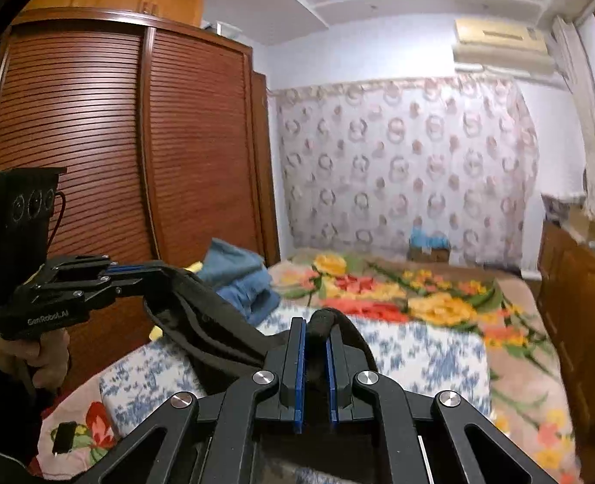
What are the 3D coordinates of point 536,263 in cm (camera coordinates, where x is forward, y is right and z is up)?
(154.3, 194.7, -13.4)

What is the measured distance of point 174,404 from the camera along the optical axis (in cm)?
6.1

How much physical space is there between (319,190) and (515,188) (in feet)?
5.602

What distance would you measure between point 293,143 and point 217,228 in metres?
1.395

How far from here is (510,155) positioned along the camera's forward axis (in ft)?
4.929

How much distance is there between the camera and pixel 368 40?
5.885 feet

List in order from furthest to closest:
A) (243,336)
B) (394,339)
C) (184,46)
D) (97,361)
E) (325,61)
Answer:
(325,61) → (184,46) → (97,361) → (394,339) → (243,336)

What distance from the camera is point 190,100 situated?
3.583 feet

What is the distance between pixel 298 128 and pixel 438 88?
129.0 cm

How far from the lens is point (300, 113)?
2.281 m

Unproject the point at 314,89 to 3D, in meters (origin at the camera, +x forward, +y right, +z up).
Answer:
(2.149, 0.132, 1.381)

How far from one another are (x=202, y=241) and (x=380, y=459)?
51.59 inches

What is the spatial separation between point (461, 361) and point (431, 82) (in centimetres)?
209.8

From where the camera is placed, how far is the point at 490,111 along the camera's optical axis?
1.491 metres

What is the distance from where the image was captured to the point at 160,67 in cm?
90.2

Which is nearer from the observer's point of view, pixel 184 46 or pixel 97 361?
pixel 97 361

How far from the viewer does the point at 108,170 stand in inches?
32.62

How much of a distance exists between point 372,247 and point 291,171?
103.0 centimetres

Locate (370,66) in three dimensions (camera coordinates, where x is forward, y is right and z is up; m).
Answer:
(1.867, 0.587, 1.495)

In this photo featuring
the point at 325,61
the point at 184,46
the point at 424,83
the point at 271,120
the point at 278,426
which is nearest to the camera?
the point at 278,426

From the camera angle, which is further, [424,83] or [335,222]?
[335,222]

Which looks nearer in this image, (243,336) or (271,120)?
(243,336)

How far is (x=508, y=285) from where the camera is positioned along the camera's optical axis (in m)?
1.106
